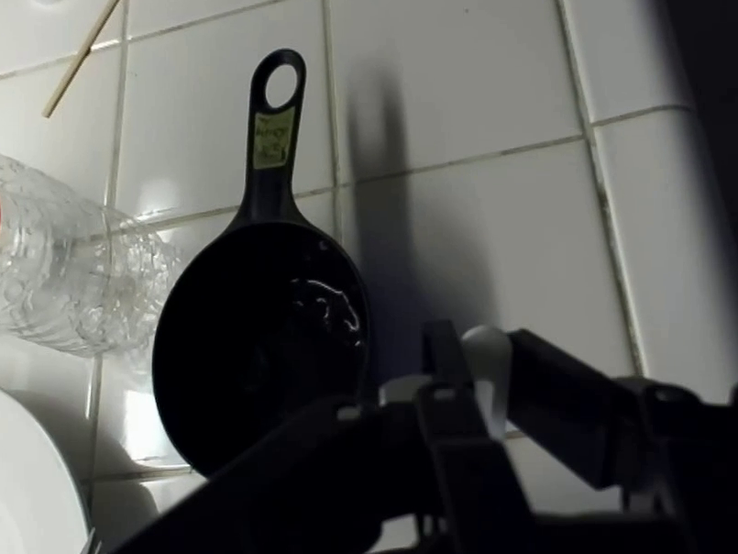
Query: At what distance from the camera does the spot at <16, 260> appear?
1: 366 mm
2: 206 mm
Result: 2
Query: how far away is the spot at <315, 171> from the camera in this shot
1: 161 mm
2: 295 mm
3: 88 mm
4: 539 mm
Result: 2
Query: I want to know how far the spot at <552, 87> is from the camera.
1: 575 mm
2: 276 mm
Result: 2
